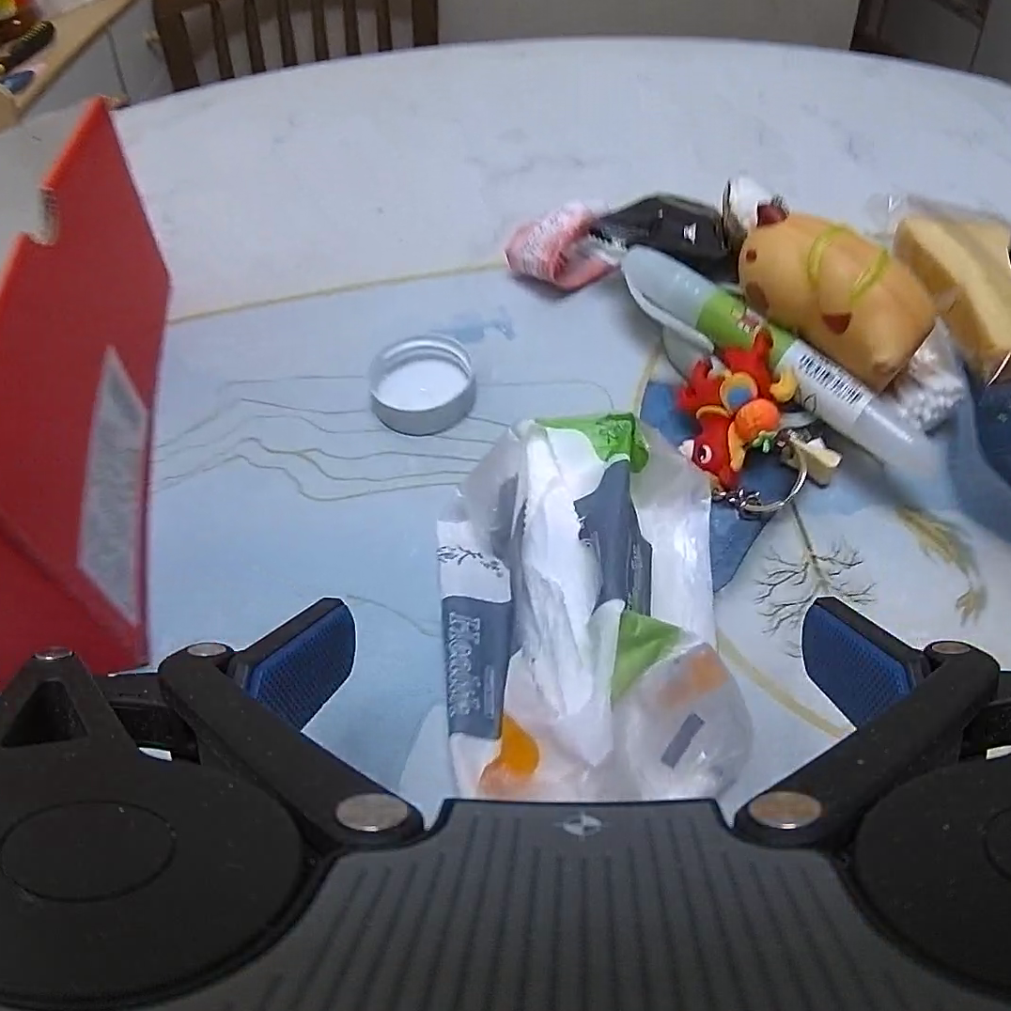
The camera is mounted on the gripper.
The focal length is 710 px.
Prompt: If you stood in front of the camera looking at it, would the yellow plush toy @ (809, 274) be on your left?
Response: Yes

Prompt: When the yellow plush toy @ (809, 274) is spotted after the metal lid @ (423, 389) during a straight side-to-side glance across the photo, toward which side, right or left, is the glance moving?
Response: Right

